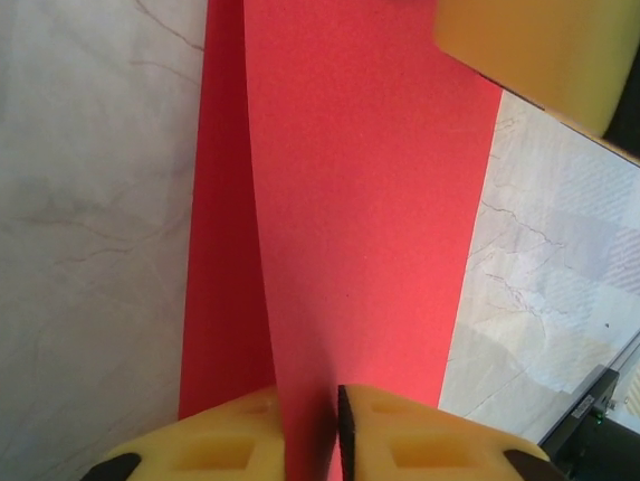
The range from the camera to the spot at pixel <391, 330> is 0.122 m.
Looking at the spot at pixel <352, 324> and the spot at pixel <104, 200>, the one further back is the spot at pixel <352, 324>.
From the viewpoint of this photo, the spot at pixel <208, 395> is 0.082 m away.
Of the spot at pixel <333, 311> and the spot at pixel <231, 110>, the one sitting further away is the spot at pixel <333, 311>.
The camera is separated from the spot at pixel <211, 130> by 0.069 m.
